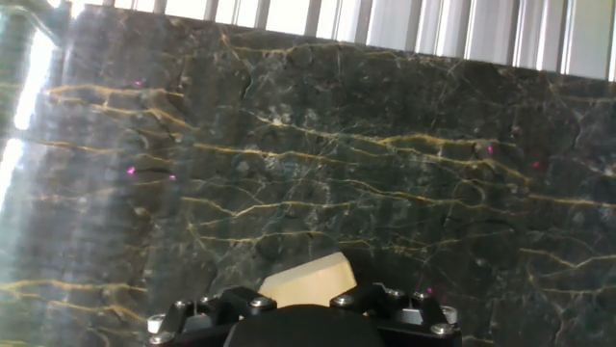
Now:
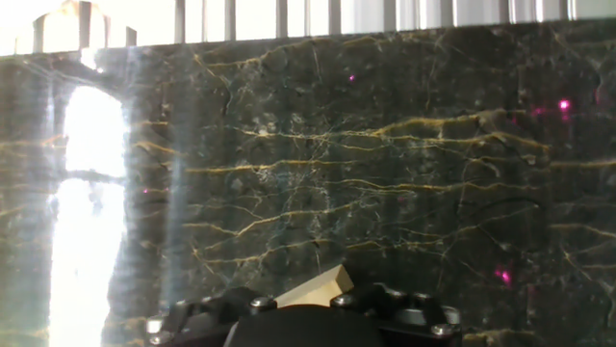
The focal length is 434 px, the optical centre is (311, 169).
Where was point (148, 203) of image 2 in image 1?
[149, 171]
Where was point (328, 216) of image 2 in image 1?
[326, 211]
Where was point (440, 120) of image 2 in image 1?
[441, 139]
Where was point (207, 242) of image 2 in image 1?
[204, 218]
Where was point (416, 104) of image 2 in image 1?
[422, 122]
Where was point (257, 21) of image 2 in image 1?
[289, 16]
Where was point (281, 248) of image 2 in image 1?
[276, 234]
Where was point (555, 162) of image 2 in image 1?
[533, 194]
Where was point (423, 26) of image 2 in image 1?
[439, 53]
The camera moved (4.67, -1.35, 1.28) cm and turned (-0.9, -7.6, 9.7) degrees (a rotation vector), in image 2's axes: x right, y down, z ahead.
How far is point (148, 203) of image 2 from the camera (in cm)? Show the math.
Match in image 1: (149, 171)
Lens distortion: small
With the camera's turn undone = (149, 171) rotated by (0.9, 7.6, -9.7) degrees = (214, 186)
Disparity in x = 214 - 148 = 66 px
Pixels from centre = 214 - 311 = -97 px
Depth = (focal length * move right - pixels from centre * move ahead) / disparity = (434 * 4.67 - (-97) * 1.28) / 66 = (2026.78 - (-124.16)) / 66 = 2150.94 / 66 = 32.6 cm
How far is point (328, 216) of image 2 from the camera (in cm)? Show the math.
Match in image 1: (326, 211)
Lens distortion: small
With the camera's turn undone = (326, 211) rotated by (0.9, 7.6, -9.7) degrees = (390, 197)
Disparity in x = 390 - 328 = 62 px
Pixels from centre = 390 - 311 = 79 px
Depth = (focal length * move right - pixels from centre * move ahead) / disparity = (434 * 4.67 - 79 * 1.28) / 62 = (2026.78 - 101.12) / 62 = 1925.66 / 62 = 31.1 cm
